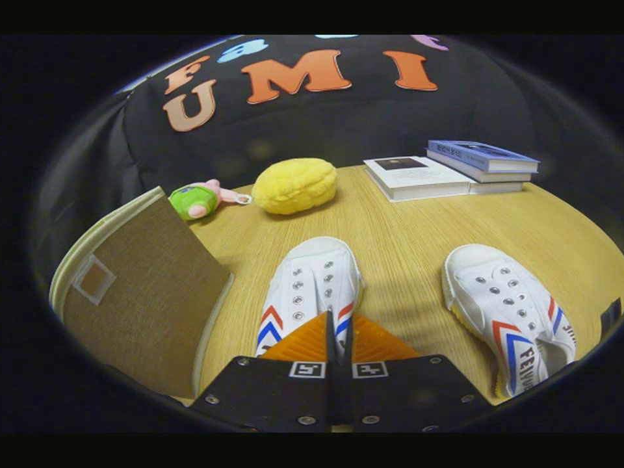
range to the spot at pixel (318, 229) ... 25 centimeters
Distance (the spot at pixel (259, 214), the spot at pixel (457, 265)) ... 32 centimeters
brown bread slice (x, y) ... not in view
